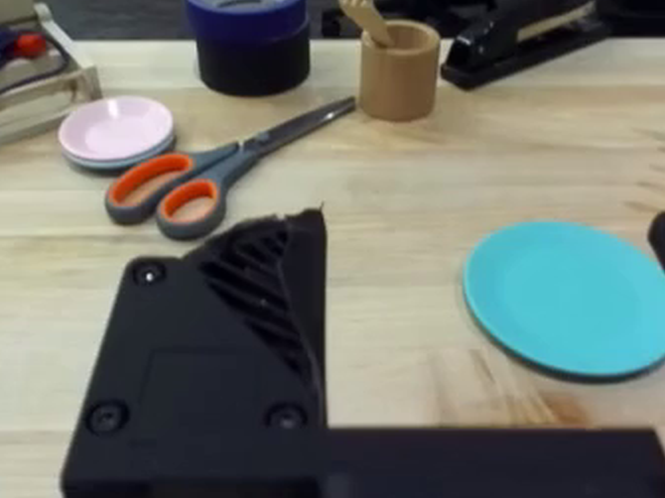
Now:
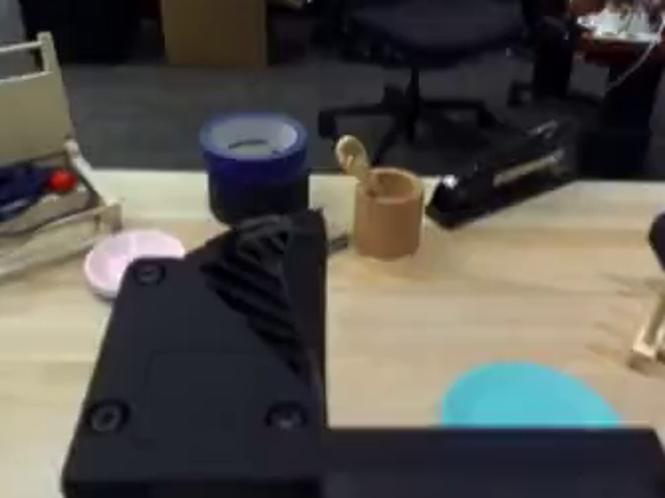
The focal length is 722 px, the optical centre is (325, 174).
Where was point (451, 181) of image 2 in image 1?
[468, 40]
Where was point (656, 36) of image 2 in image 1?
out of view
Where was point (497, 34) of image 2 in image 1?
out of view
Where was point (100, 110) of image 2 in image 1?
[93, 16]
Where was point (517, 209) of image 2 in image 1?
[543, 68]
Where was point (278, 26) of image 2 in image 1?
out of view
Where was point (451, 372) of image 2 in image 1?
[475, 235]
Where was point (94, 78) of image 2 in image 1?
out of view
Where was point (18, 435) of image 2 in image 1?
out of view
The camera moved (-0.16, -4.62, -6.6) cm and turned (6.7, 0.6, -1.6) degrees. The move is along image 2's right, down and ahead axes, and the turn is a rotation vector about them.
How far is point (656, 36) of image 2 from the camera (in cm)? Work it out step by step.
In image 1: out of view, so can't triangulate
Depth ≈ 145.6 cm
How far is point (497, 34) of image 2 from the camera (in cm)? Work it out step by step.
In image 1: out of view, so can't triangulate
Depth ≈ 233.1 cm
